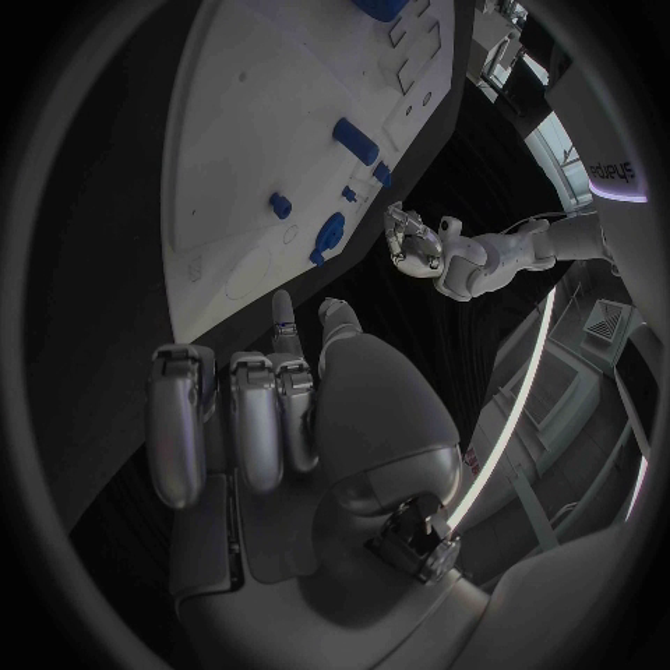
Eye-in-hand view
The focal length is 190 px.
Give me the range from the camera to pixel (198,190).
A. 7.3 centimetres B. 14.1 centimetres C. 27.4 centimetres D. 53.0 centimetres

A. 7.3 centimetres

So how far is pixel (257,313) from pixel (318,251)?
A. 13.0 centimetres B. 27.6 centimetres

A. 13.0 centimetres

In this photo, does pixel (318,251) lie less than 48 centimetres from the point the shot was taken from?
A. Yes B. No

A. Yes

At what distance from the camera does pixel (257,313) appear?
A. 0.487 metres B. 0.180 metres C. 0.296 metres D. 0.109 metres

C. 0.296 metres

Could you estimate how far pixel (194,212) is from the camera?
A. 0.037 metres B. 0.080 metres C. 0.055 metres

B. 0.080 metres

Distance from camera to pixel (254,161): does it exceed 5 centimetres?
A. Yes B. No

A. Yes

